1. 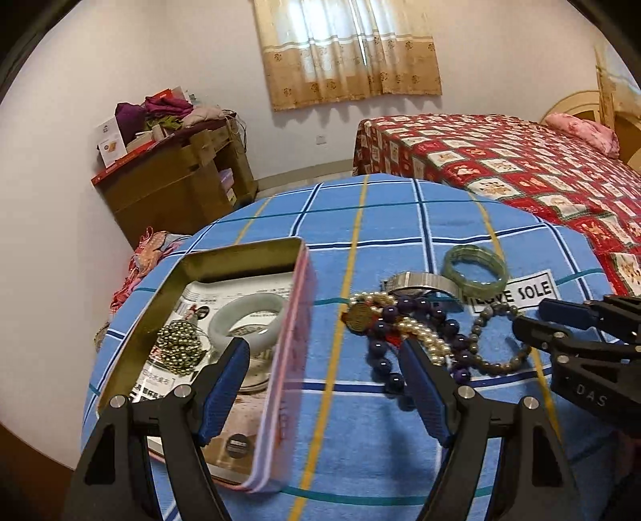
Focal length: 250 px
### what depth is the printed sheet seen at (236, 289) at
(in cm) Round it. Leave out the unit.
25

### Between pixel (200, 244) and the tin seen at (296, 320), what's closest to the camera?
tin seen at (296, 320)

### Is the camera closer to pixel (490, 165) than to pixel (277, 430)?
no

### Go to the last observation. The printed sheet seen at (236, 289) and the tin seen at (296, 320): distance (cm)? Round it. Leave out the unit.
11

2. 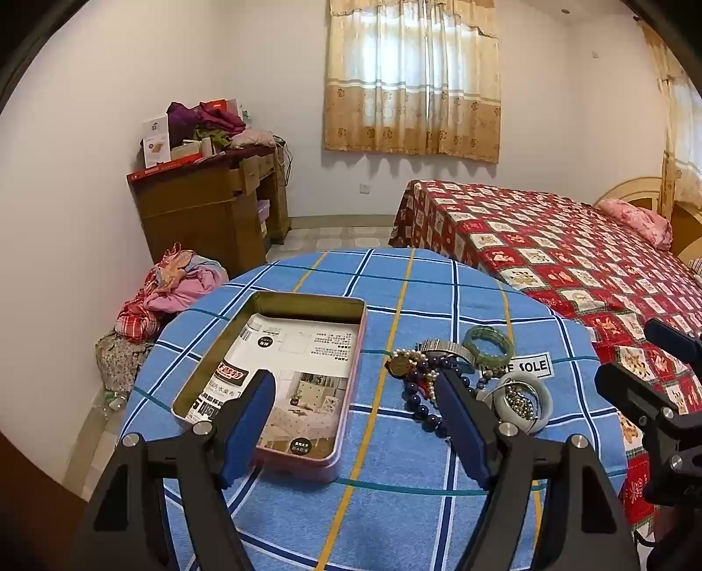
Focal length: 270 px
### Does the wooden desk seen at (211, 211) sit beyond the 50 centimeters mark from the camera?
yes

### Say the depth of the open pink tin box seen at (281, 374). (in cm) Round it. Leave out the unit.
28

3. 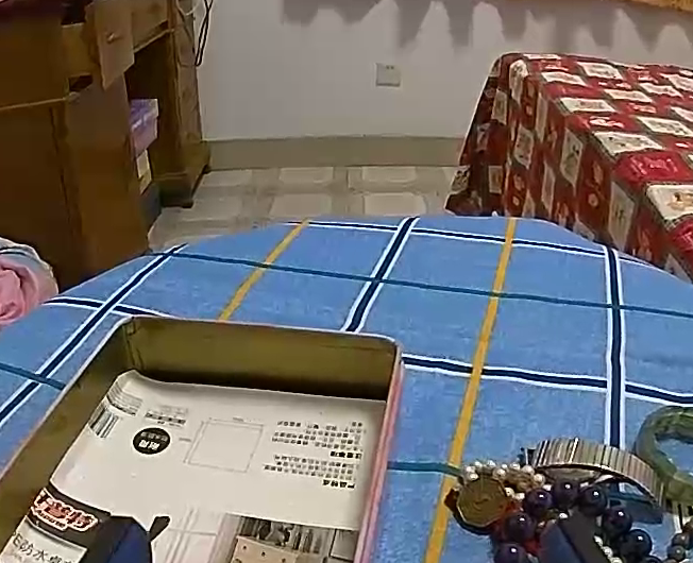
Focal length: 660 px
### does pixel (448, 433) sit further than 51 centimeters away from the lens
no

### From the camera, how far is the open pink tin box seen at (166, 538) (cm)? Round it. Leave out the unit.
25

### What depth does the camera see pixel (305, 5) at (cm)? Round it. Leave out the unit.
208

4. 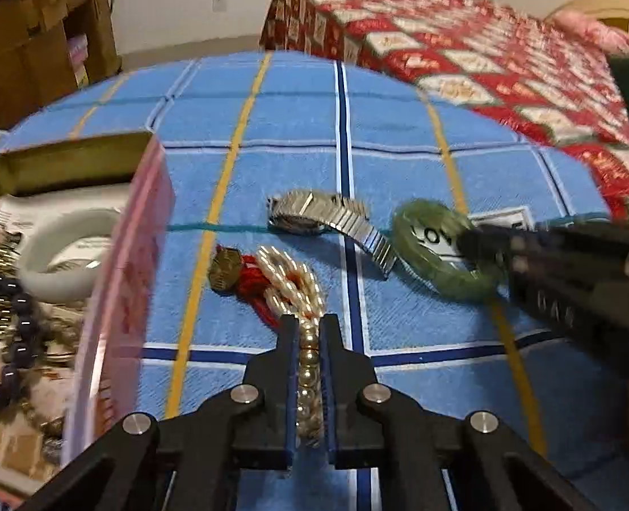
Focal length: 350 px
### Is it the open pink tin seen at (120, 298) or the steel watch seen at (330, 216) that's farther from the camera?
steel watch

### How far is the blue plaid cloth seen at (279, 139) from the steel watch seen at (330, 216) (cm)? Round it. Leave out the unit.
10

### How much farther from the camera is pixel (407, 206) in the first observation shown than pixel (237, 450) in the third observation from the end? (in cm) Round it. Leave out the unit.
22

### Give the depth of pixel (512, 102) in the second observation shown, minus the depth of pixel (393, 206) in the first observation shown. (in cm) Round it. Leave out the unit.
124

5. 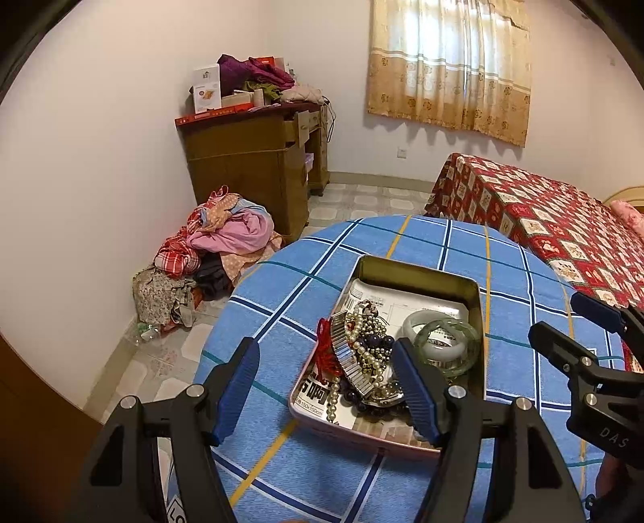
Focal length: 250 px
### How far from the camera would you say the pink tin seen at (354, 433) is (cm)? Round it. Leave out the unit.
14

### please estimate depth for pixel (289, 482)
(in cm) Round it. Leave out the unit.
13

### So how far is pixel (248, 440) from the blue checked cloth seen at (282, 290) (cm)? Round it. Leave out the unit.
17

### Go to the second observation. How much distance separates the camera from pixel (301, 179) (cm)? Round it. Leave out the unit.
205

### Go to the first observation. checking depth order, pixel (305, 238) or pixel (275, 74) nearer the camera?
pixel (305, 238)

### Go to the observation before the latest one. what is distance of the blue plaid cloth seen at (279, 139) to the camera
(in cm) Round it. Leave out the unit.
24

